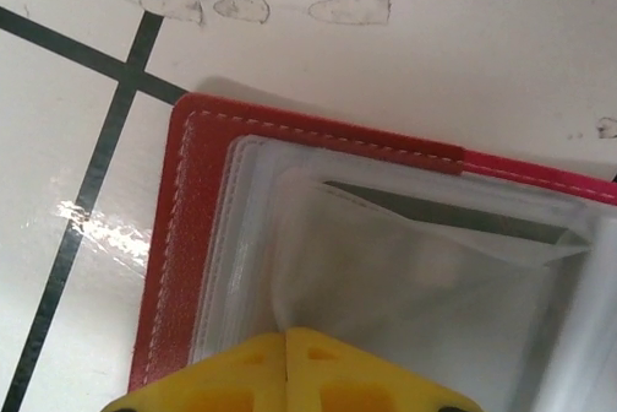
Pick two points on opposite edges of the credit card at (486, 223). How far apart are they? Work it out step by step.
Physical size ≈ 4.3 cm
Edges: (358, 197), (559, 238)
Apparent size = √((559 − 358)² + (238 − 197)²) = 205 px
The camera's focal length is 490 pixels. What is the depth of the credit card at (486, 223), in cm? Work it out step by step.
Depth = focal length × physical size / apparent size = 490 × 4.3 / 205 = 10.3 cm
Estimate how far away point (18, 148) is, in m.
0.100
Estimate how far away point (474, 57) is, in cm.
9.3
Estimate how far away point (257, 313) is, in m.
0.103
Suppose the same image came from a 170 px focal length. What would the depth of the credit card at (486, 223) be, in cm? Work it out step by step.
Depth = focal length × physical size / apparent size = 170 × 4.3 / 205 = 3.6 cm
